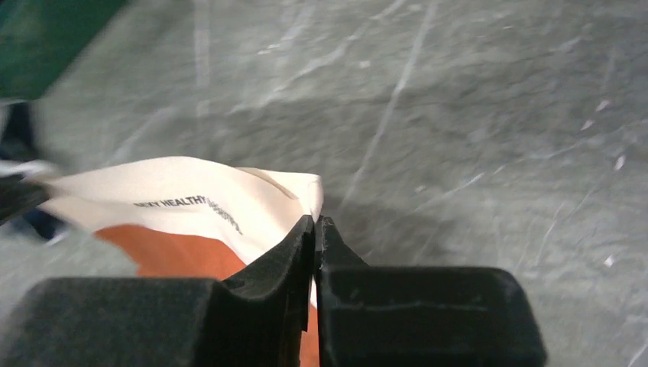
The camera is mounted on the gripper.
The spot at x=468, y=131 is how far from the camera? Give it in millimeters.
244 mm

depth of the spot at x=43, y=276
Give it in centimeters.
45.1 cm

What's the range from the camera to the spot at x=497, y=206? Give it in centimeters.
24.3 cm

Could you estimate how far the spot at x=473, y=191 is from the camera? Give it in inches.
9.8 in

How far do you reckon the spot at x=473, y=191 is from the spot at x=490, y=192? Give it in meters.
0.012 m

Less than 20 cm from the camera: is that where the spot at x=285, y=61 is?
No

